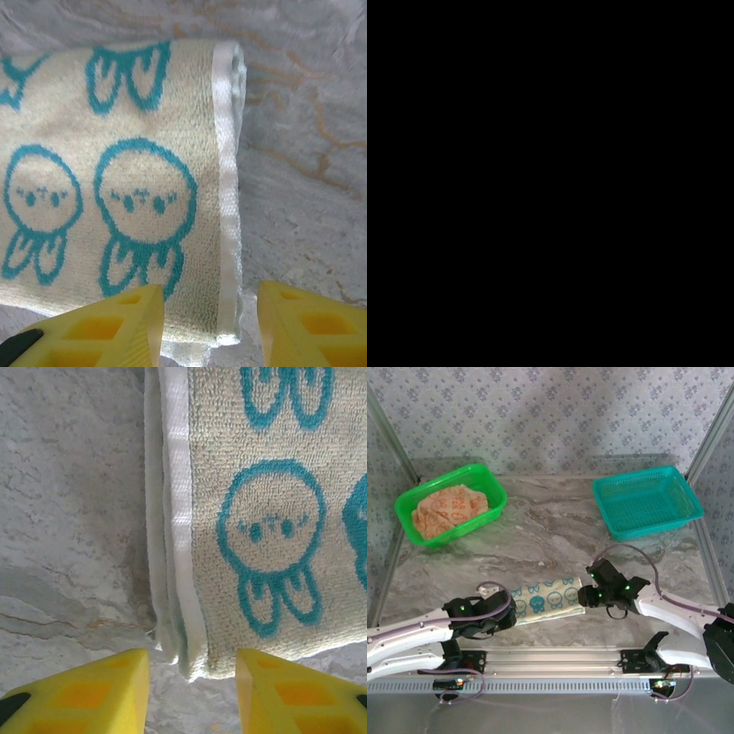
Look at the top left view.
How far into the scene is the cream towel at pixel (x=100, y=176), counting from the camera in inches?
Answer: 5.1
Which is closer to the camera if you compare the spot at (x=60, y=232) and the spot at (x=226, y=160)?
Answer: spot at (x=226, y=160)
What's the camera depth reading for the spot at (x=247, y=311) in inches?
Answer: 4.9
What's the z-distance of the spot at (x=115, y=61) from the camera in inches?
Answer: 4.5
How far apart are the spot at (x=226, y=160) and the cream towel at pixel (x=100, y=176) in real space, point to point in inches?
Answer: 2.2
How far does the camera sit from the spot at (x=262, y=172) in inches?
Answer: 4.7
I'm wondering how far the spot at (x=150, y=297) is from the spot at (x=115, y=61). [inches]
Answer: 3.4
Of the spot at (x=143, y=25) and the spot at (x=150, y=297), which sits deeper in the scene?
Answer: spot at (x=143, y=25)
